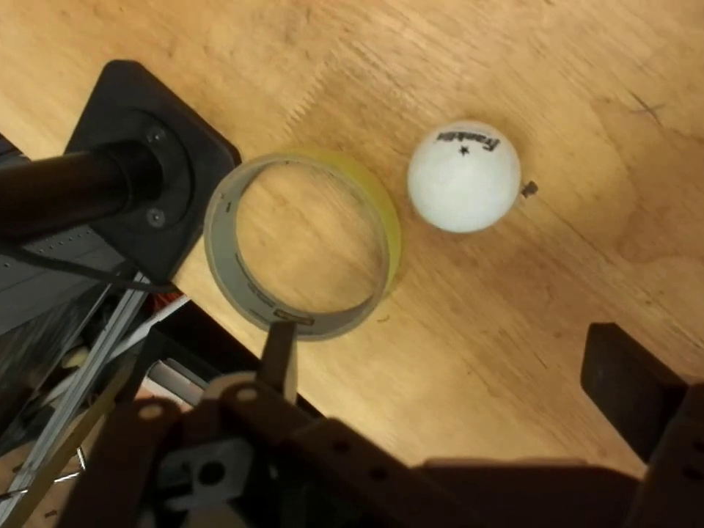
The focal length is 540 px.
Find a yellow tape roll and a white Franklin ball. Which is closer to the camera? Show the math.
Yellow tape roll: at (389, 220), depth ≈ 21.9 cm
White Franklin ball: at (463, 178), depth ≈ 18.0 cm
Depths: 18.0 < 21.9
Answer: white Franklin ball
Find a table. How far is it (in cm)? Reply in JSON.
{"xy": [492, 323], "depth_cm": 23.4}
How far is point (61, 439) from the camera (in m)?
1.479
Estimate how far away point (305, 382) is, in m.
0.274
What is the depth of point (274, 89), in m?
0.227
